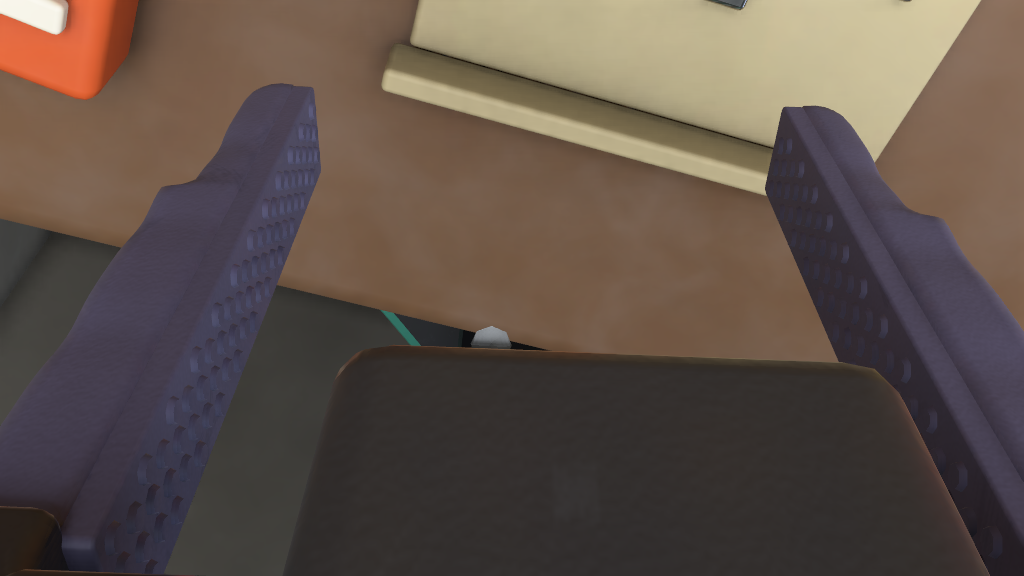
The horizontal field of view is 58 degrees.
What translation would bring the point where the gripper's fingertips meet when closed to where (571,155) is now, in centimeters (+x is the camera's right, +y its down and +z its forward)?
(1.4, -1.9, 15.4)

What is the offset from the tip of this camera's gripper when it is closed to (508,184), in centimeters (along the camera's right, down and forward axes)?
(-0.7, -1.0, 16.3)

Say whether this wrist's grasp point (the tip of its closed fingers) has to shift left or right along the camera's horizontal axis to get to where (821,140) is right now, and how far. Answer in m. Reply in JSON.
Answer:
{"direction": "right", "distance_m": 0.044}

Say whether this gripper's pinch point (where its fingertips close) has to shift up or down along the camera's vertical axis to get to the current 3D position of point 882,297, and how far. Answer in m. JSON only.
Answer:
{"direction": "down", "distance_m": 0.028}

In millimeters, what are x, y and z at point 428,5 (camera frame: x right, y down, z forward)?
(-25, -86, 283)

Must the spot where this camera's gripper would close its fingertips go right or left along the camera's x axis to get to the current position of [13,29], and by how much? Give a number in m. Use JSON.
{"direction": "left", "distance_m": 0.147}

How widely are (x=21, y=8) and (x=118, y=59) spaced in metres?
0.038

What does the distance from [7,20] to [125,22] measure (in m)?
0.032

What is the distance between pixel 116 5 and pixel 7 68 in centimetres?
4.0

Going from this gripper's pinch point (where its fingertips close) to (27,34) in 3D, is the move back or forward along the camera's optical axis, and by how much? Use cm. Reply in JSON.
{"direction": "forward", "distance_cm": 9.6}

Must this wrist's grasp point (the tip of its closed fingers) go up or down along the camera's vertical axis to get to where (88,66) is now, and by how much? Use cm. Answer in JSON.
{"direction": "up", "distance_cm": 3.8}

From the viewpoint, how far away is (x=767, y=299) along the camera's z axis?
0.359m

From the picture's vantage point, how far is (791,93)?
0.973 feet

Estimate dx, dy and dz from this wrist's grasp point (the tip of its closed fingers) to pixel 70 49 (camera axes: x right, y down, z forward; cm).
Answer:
(-13.2, -4.1, 9.9)

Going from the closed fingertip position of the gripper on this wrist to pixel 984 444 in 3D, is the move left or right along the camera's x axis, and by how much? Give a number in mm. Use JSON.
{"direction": "right", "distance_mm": 41}

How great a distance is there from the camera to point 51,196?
34.3 centimetres

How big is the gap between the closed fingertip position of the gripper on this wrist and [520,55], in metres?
0.134

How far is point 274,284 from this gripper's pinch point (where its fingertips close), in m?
0.056

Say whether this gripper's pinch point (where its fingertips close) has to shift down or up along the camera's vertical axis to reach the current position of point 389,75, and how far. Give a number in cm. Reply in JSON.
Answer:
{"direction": "up", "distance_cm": 3.8}

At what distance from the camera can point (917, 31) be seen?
0.281 meters
